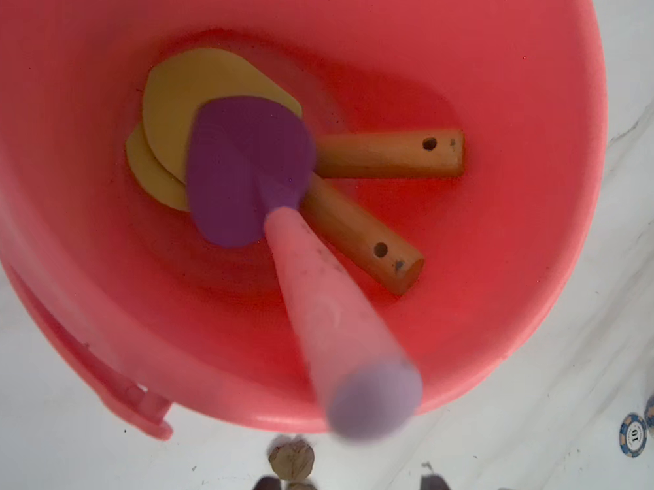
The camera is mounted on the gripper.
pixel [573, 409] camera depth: 16 inches
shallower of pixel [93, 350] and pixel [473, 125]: pixel [93, 350]
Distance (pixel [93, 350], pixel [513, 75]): 7 inches
